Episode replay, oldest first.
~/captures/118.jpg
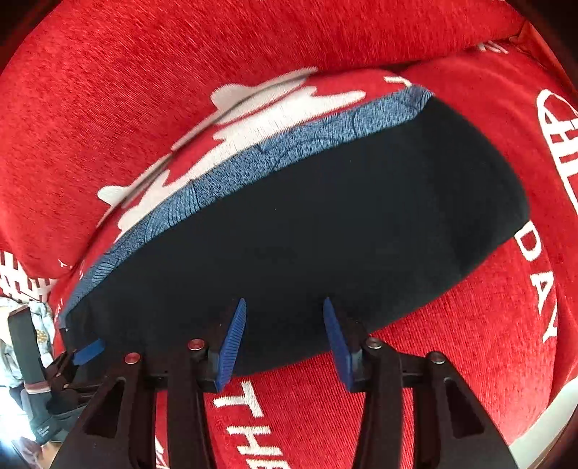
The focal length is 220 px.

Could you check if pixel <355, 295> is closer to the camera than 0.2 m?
Yes
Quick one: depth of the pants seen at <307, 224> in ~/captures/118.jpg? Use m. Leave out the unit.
0.14
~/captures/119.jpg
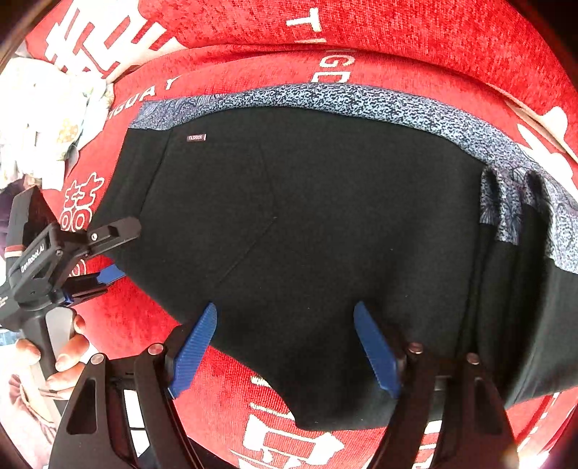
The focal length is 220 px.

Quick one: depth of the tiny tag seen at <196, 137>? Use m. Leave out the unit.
0.15
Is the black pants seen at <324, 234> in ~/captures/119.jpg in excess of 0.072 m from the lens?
Yes
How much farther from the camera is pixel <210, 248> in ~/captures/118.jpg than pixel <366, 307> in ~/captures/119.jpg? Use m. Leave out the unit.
0.06
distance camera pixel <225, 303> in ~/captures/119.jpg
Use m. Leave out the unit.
0.13
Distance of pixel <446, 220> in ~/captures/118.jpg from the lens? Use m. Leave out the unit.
0.10
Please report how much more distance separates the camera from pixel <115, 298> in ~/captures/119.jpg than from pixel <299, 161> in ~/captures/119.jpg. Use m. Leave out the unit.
0.08
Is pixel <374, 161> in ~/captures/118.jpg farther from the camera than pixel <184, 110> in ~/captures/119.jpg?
No
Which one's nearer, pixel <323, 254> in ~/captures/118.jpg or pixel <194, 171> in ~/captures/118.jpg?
pixel <323, 254> in ~/captures/118.jpg
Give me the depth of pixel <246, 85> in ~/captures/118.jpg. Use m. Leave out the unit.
0.19
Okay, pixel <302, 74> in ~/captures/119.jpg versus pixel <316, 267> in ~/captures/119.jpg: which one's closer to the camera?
pixel <316, 267> in ~/captures/119.jpg
